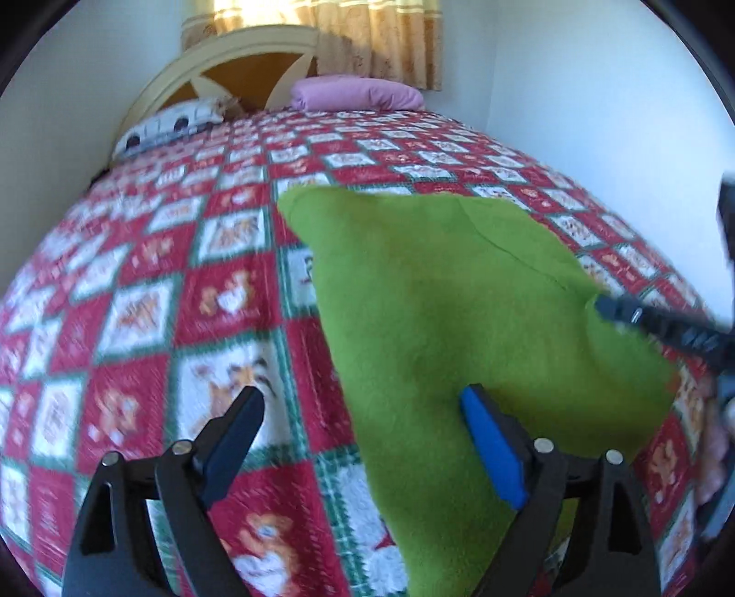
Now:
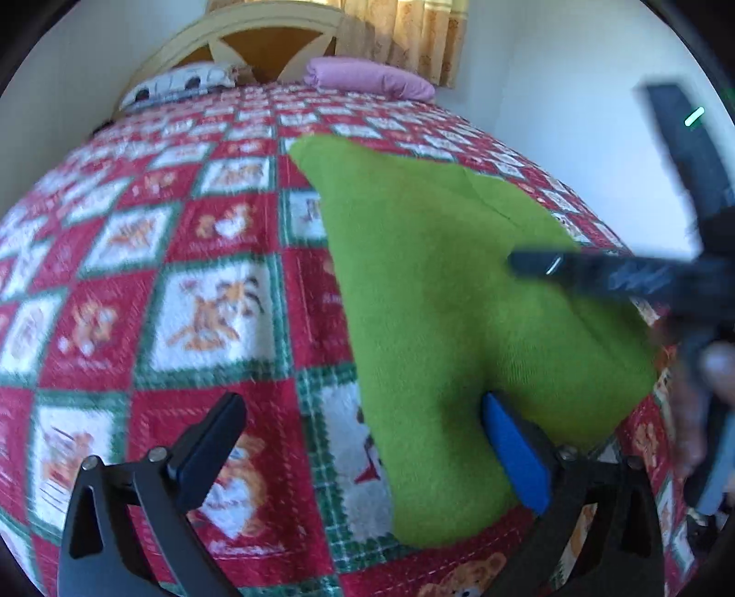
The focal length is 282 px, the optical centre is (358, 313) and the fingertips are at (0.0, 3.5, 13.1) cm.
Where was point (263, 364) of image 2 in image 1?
[282, 448]
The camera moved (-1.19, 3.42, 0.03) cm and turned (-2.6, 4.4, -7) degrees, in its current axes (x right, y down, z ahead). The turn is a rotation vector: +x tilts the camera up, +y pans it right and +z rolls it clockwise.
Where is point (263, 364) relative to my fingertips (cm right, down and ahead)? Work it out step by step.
Same point in image 1: (282, 448)
Lens distortion: too large to triangulate
Estimated depth ≈ 12.8 cm
Right of the camera ≈ -4.5 cm
Down from the camera ≈ 2.4 cm
Offset = (right, down, depth) - fingertips = (-4.5, 2.4, 12.8) - (0.0, 3.5, 13.1) = (-4.5, -1.1, -0.3) cm
Between the fingers? maybe
